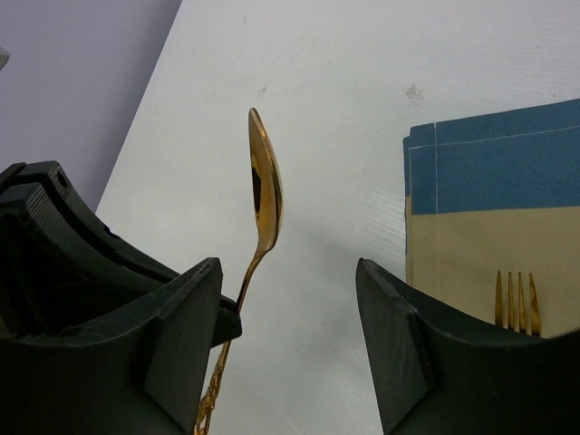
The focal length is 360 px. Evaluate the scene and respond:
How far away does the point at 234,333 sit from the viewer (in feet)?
0.613

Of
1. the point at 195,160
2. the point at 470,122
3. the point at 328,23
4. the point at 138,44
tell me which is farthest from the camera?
the point at 138,44

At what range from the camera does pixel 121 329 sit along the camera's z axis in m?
0.076

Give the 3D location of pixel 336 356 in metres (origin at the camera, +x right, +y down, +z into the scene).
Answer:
(0.044, 0.123, 0.313)

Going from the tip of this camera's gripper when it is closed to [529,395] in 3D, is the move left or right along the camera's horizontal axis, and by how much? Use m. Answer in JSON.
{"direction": "right", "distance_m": 0.031}

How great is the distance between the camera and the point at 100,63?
0.590 meters

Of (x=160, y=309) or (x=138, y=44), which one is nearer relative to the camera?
(x=160, y=309)

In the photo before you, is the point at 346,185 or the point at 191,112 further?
the point at 191,112

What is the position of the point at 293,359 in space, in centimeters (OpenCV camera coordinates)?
(0.6, 13.6, 33.8)

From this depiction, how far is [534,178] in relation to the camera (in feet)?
0.834

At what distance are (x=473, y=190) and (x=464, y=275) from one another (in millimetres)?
66

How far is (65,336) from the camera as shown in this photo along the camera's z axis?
69mm

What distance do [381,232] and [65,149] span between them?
0.552m

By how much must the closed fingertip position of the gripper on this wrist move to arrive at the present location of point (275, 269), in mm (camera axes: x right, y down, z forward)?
(-12, 35, 224)

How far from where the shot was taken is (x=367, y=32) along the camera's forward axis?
37.1 cm

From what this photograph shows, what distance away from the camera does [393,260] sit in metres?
0.302

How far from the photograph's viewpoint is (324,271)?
33.9 centimetres

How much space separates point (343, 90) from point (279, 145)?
3.62 inches

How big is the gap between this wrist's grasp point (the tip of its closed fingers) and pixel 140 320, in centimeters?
7.5

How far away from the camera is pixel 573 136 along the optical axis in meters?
0.247

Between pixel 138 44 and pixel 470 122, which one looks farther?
pixel 138 44

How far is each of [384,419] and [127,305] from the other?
79mm

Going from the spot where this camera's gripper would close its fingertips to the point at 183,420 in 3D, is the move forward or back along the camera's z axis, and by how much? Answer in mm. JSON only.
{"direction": "back", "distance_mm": 51}

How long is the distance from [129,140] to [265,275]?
0.395m

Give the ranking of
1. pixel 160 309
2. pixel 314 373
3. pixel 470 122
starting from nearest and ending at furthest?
pixel 160 309, pixel 470 122, pixel 314 373

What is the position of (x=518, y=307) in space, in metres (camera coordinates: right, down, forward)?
(0.159, 0.063, 0.242)

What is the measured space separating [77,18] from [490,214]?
632 mm
